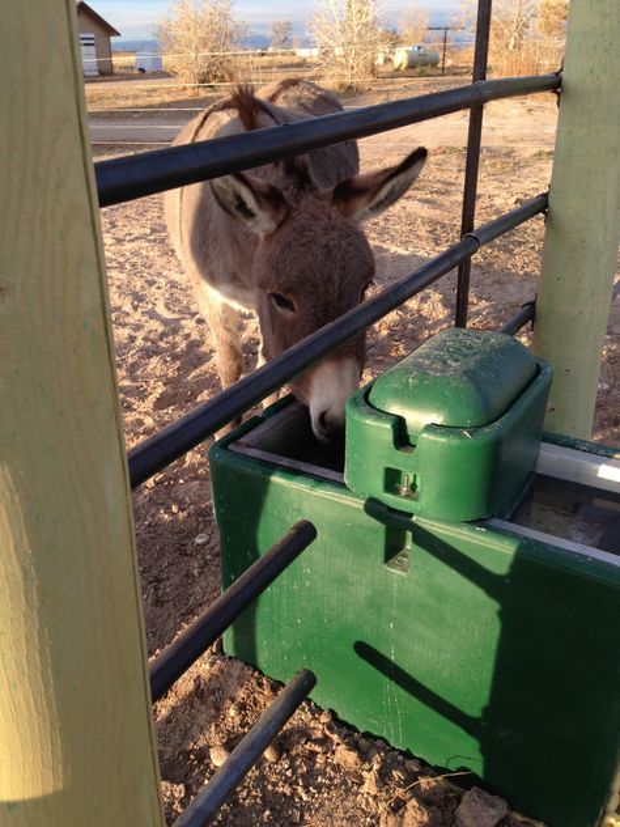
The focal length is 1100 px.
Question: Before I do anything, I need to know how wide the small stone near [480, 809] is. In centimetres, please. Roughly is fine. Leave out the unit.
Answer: 8

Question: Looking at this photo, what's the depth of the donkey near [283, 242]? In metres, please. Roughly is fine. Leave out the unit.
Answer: 2.23

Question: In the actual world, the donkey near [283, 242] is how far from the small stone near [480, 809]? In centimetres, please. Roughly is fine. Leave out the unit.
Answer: 114

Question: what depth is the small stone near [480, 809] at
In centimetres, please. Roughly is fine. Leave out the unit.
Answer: 169

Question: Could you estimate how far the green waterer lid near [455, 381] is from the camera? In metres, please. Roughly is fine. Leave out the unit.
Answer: 1.58

